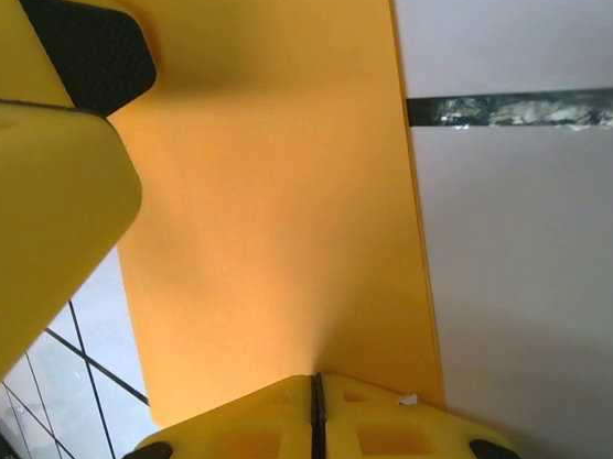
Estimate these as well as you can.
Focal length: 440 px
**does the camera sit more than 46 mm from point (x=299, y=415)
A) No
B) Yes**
B

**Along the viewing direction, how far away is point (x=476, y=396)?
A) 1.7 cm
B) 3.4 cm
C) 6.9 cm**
C

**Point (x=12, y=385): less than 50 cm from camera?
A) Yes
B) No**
A

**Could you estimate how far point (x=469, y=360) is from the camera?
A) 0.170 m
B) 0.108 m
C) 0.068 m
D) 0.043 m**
C

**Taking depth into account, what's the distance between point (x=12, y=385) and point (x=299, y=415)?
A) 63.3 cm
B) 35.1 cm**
B

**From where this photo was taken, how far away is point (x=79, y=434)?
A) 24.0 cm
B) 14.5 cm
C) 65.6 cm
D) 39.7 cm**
A

